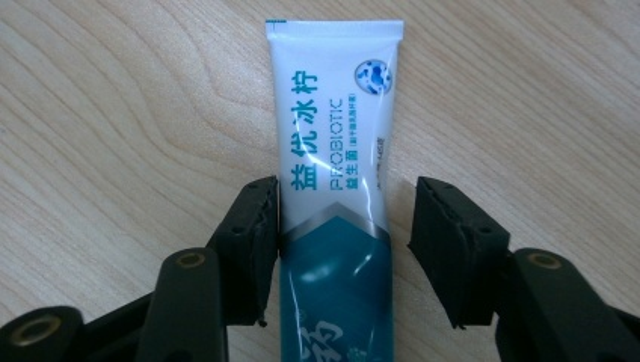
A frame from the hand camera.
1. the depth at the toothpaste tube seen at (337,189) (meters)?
The toothpaste tube seen at (337,189) sits about 0.090 meters away.
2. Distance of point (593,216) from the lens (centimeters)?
It's about 11.3 centimeters away.
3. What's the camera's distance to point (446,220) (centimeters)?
I'd estimate 7.6 centimeters.
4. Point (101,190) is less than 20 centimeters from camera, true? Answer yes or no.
yes
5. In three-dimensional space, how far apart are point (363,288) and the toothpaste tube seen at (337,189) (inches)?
Best guess: 1.1 inches.
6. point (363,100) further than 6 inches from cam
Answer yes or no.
no
